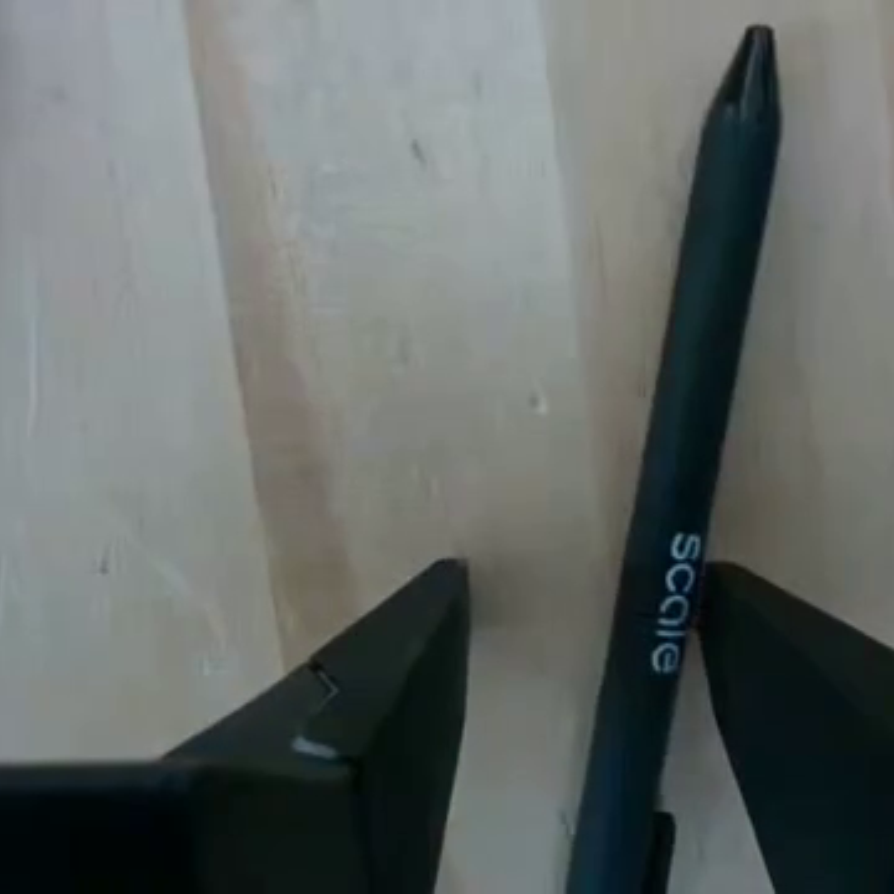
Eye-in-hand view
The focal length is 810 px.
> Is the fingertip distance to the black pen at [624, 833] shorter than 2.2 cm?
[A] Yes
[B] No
B
